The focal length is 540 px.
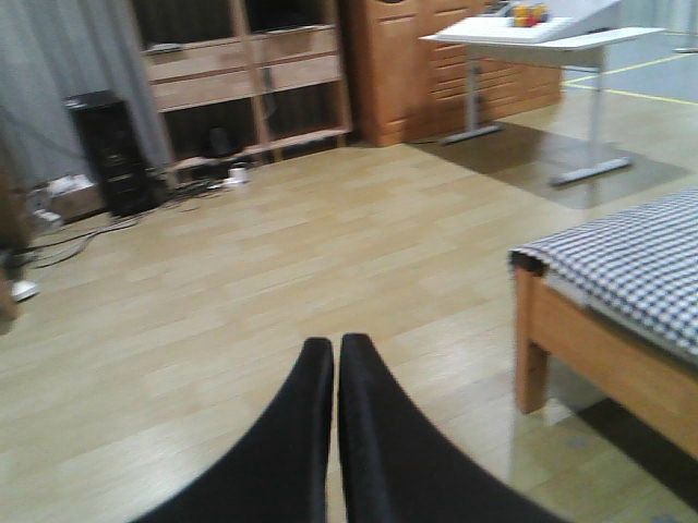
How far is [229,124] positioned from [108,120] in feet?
3.39

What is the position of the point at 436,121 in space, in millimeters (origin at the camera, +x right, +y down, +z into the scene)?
(680, -801, 3711)

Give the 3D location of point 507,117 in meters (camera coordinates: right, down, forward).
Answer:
(1.226, -0.873, 3.912)

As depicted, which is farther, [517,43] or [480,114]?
[480,114]

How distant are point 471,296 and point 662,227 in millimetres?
825

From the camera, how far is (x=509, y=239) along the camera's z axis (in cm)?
218.8

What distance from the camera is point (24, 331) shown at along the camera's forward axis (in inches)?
78.36

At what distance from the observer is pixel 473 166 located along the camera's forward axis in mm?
3033

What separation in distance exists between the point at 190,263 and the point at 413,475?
2358 millimetres

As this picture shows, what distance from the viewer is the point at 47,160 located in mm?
3325

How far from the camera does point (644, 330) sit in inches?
36.43

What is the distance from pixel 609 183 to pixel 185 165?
2.36 m

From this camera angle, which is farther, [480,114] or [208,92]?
[480,114]

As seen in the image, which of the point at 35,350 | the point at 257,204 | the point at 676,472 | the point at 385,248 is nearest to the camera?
the point at 676,472

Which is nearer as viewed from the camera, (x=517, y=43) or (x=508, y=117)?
(x=517, y=43)

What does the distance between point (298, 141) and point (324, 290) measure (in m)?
1.75

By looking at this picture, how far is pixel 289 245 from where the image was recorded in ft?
7.79

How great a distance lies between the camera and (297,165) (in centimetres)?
343.5

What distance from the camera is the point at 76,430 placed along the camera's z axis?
58.34 inches

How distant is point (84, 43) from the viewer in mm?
3201

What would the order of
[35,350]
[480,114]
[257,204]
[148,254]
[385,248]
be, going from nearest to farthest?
1. [35,350]
2. [385,248]
3. [148,254]
4. [257,204]
5. [480,114]

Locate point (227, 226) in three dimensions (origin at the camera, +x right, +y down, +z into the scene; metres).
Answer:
(-0.548, -0.058, 2.673)

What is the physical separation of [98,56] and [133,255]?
1.49 meters
